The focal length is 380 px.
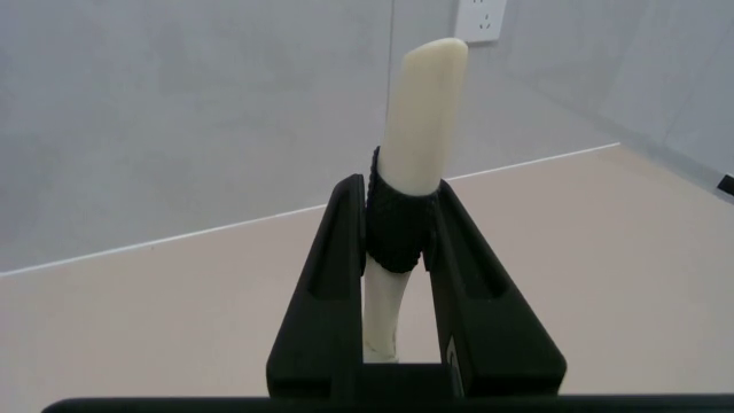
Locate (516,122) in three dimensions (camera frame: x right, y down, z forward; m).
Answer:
(0.280, -0.162, 0.688)

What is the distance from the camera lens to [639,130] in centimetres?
84.6

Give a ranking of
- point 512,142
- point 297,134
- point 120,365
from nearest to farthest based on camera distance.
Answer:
1. point 120,365
2. point 297,134
3. point 512,142

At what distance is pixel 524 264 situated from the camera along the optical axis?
0.532 meters

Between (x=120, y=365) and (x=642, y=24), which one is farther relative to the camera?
(x=642, y=24)

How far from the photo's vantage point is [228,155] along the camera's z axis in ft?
1.663

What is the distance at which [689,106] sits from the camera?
850 millimetres

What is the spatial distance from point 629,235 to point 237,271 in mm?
595

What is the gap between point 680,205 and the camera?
0.642m

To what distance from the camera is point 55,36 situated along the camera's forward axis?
363 mm

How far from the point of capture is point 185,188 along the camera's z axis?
509 millimetres

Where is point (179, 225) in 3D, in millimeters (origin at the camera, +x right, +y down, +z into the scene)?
(-270, 23, 539)

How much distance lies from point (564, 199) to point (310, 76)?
0.476 m

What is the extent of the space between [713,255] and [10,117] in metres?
0.929

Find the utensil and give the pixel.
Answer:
[424,109]

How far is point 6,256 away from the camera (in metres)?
0.460

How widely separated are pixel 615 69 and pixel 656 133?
11.49 inches

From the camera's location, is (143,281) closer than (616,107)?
Yes
